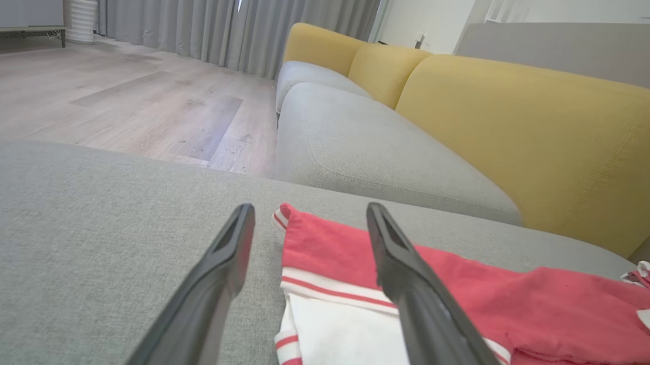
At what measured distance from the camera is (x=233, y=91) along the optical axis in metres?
2.346

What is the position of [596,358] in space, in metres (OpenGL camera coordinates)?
(0.201, -0.130, -0.206)

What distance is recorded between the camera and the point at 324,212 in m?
0.324

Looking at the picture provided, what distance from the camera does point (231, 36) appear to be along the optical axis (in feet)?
10.482

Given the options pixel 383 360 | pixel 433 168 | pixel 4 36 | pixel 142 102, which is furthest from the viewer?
pixel 4 36

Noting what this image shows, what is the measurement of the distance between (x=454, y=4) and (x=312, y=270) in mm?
2173

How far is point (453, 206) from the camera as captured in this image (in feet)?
2.064

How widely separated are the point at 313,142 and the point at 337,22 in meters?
3.137

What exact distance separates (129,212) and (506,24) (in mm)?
1725

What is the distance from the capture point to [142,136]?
1.170m

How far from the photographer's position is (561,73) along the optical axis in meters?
0.830

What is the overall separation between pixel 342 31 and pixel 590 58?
2.802 metres

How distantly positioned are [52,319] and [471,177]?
2.568 ft

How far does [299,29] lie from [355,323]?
2.802 metres

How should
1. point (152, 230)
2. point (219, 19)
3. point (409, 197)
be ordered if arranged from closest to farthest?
point (152, 230)
point (409, 197)
point (219, 19)

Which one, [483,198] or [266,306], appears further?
[483,198]

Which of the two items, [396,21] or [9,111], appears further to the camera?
[396,21]

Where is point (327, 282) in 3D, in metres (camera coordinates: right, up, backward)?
(0.001, -0.070, -0.200)

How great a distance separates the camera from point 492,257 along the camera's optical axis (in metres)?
0.335

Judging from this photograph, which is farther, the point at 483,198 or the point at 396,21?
the point at 396,21

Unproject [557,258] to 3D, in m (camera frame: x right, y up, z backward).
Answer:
(0.320, -0.105, -0.399)

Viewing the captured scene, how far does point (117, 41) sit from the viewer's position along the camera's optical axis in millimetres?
2900

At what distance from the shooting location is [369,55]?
2.236 metres
